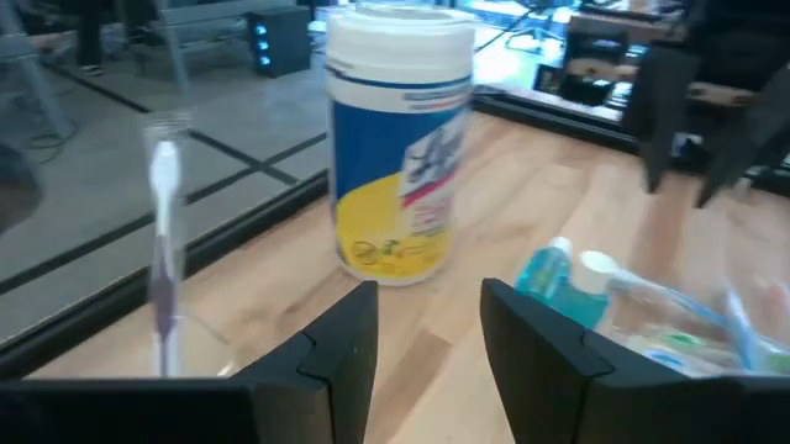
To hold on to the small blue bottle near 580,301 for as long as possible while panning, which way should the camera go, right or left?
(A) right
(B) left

A

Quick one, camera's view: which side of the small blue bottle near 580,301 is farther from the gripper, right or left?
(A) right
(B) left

A

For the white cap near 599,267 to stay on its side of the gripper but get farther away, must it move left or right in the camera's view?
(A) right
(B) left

A

